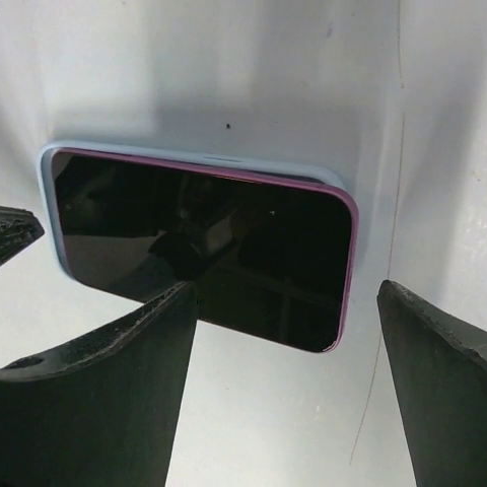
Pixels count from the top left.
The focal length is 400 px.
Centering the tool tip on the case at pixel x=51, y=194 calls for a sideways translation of 12 cm left.
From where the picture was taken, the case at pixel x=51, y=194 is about 20 cm away.
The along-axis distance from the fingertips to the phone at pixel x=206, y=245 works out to 3 cm.
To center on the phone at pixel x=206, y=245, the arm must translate left.
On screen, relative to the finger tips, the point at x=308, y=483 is lower.
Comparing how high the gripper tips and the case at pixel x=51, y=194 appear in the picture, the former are lower.
